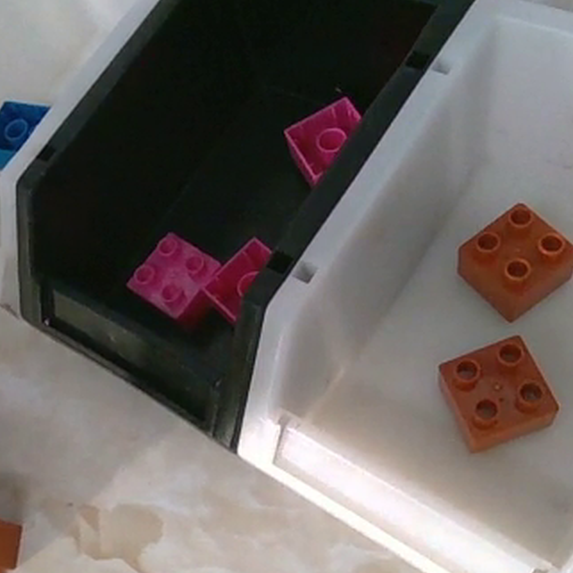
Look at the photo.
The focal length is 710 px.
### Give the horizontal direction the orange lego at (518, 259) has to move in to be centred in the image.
left

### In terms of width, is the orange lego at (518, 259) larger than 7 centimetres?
no

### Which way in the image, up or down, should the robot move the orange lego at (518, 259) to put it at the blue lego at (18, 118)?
up

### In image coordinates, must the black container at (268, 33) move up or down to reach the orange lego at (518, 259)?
down

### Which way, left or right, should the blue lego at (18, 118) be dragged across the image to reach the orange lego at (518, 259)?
right

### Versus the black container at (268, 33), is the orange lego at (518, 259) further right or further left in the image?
right

